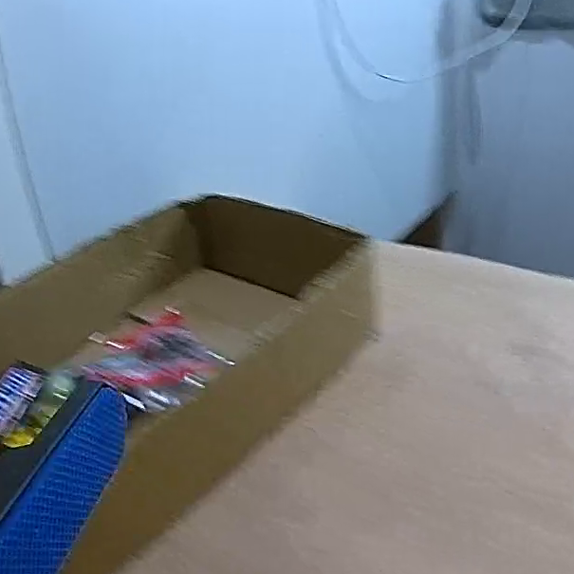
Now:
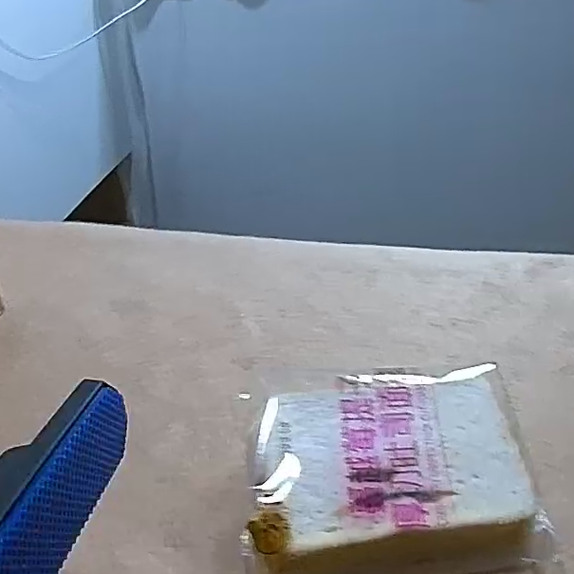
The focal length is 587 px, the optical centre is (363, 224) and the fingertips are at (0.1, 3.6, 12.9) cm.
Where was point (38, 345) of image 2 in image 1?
[426, 380]
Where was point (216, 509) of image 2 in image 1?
out of view
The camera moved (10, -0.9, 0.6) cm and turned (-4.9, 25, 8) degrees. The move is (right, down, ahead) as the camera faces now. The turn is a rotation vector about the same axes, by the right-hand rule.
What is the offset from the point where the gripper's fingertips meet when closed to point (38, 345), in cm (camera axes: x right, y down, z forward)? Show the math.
Same point in image 1: (426, 380)
Lens distortion: too large to triangulate
Estimated depth ≈ 30.3 cm
Right of the camera ≈ -19.2 cm
Down from the camera ≈ 7.2 cm
From the fingertips = (right, down, depth) - fingertips = (-19.2, 7.2, 30.3) - (0.1, 3.6, 12.9) = (-19.3, 3.6, 17.4) cm
Would the fingertips close on that exact spot? no
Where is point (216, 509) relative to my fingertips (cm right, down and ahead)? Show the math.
Same point in image 1: out of view, so can't triangulate
Estimated depth ≈ 22.2 cm
Right of the camera ≈ -6.2 cm
Down from the camera ≈ 12.1 cm
From the fingertips = (right, down, depth) - fingertips = (-6.2, 12.1, 22.2) - (0.1, 3.6, 12.9) = (-6.3, 8.5, 9.3) cm
Would the fingertips close on that exact spot? no
